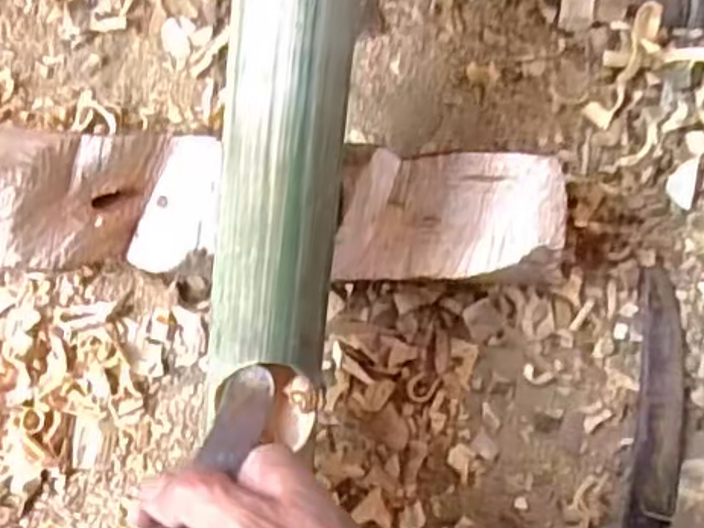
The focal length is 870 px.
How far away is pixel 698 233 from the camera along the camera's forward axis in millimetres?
552

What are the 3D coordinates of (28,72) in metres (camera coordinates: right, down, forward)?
(-0.181, -0.105, 0.475)

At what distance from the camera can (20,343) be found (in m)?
0.46

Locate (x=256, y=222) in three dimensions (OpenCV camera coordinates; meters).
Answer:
(-0.047, -0.018, 0.405)

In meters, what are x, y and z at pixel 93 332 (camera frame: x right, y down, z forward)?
(-0.147, 0.039, 0.473)

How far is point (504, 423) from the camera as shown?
52.6 centimetres

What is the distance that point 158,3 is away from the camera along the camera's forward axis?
1.614 feet

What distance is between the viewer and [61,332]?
0.47 meters

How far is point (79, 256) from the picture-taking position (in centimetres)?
45.4

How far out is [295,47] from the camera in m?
0.40

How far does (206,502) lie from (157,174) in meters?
0.21

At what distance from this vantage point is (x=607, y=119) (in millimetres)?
541

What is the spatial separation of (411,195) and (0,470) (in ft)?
0.90

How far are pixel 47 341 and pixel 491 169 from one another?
0.865ft

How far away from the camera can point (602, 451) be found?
0.54m

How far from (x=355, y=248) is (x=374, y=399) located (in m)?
0.09

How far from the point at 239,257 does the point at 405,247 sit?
0.365 ft
